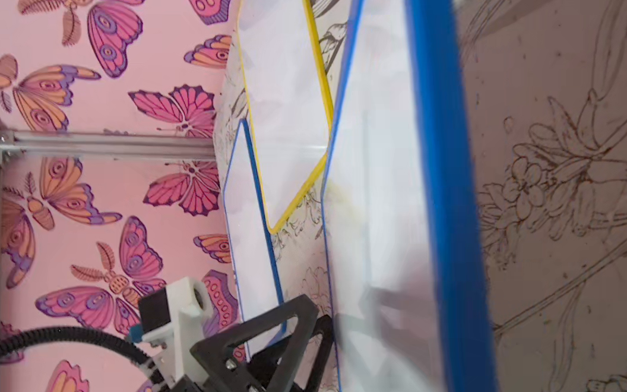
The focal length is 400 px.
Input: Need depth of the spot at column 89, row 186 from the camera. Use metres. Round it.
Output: Roughly 0.81 m.
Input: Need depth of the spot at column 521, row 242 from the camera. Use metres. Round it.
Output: Roughly 0.17 m.
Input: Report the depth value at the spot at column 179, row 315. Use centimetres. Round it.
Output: Roughly 30 cm.
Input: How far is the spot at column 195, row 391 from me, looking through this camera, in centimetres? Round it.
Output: Roughly 25 cm.
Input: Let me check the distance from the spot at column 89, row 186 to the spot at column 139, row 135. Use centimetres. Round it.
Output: Roughly 13 cm.
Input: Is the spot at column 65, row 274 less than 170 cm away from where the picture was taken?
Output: Yes.
